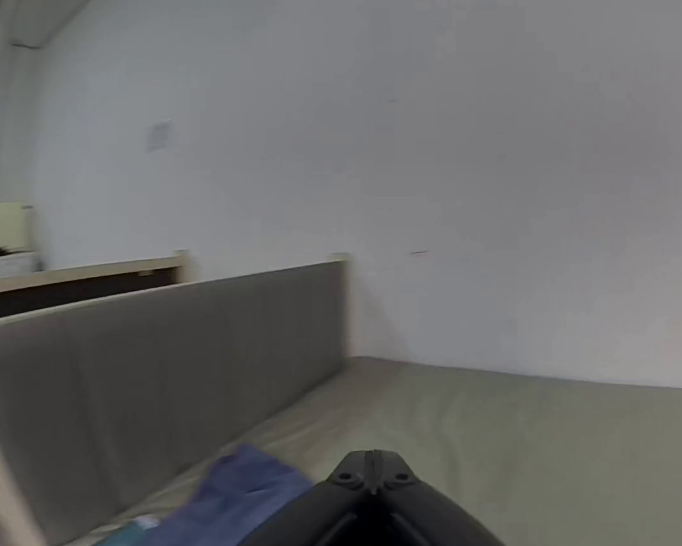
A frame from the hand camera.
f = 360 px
What depth does the camera see the surface at (x=157, y=543) at? A rough figure will do. The surface at (x=157, y=543) sits about 40 cm away.
what is distance of the surface at (x=617, y=524) to the camera
A rough figure will do. The surface at (x=617, y=524) sits about 37 cm away.
Can you tell how far the surface at (x=114, y=90) is from the camera? A rough figure will do. About 193 cm.
Quick one: depth of the surface at (x=610, y=281)? A rough figure will do. Maybe 94 cm.
camera to the surface at (x=310, y=38) distance pls
A rough figure will do. Maybe 131 cm.
Is distance camera to the surface at (x=608, y=289) smaller than 230 cm? Answer yes or no. Yes
What's the depth of the surface at (x=315, y=266) in this frame? A rough figure will do. I'd say 109 cm.
How long would a straight line from the surface at (x=608, y=289) to the surface at (x=610, y=281) be? A rough figure will do. approx 3 cm
